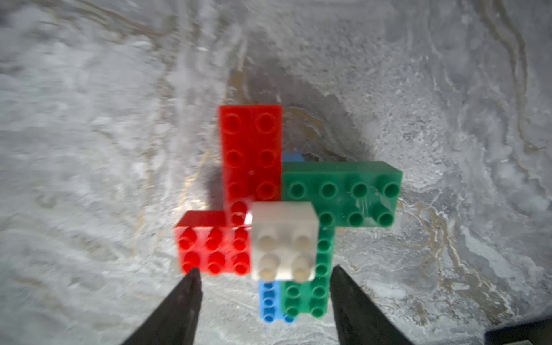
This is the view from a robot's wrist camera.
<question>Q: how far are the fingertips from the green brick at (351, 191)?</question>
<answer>60 mm</answer>
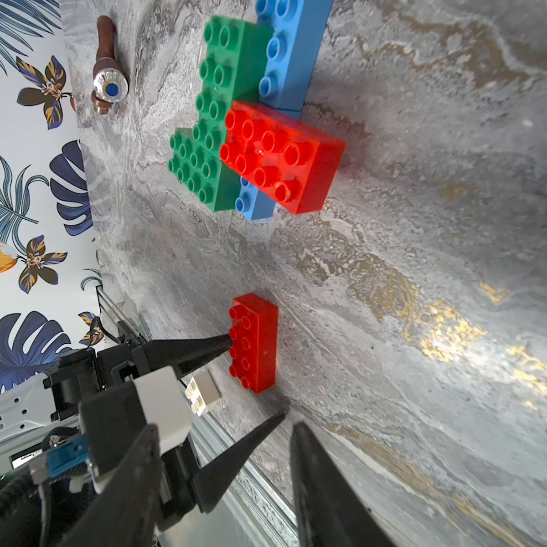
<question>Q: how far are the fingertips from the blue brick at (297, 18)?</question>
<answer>170 mm</answer>
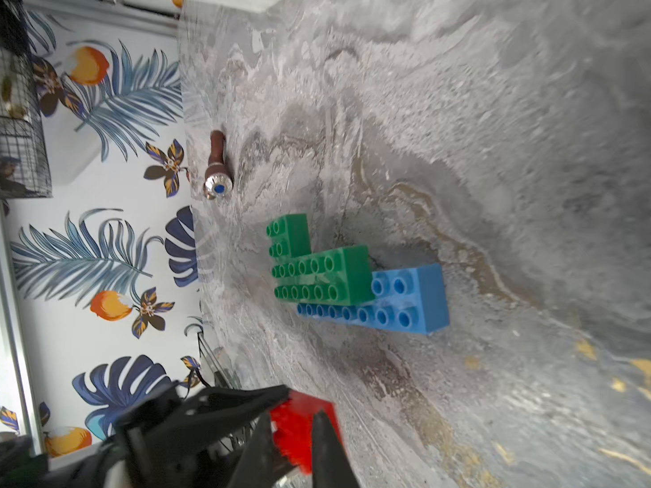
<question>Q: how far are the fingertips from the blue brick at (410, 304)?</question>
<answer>88 mm</answer>
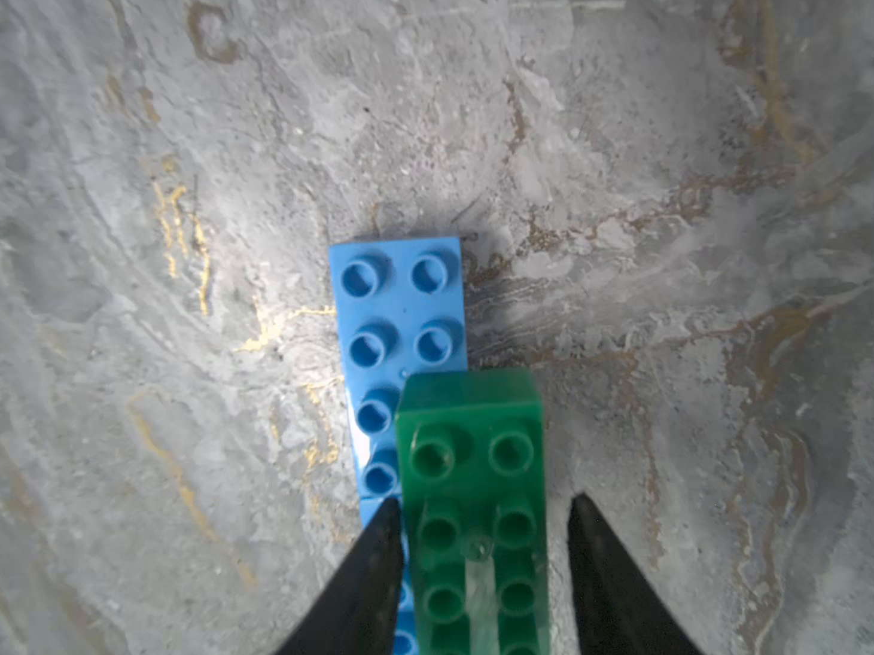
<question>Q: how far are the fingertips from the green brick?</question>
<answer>29 mm</answer>
